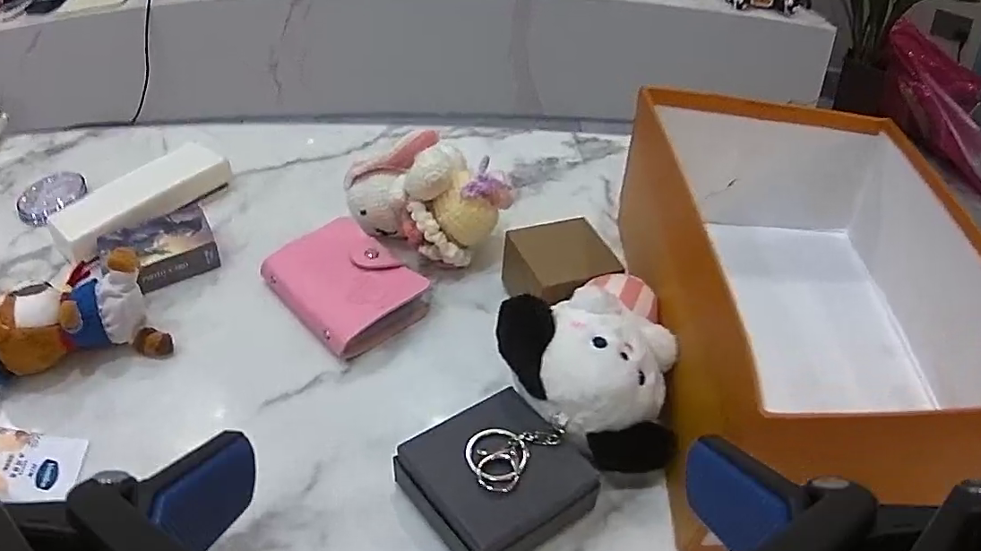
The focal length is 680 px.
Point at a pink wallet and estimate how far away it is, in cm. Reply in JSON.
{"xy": [338, 276], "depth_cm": 45.4}
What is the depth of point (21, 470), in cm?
32.0
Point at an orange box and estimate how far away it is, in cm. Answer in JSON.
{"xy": [855, 332], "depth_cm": 45.2}
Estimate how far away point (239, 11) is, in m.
1.351
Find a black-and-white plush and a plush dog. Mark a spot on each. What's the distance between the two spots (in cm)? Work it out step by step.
Black-and-white plush: at (591, 365), depth ~ 33.7 cm
Plush dog: at (34, 324), depth ~ 35.9 cm
Difference across the image ~ 33.6 cm
Depth difference = 35.9 - 33.7 = 2.2 cm
Total distance = sqrt(difference across the image**2 + depth difference**2) = sqrt(33.6**2 + 2.2**2) = 33.7 cm
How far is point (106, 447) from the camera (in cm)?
35.6
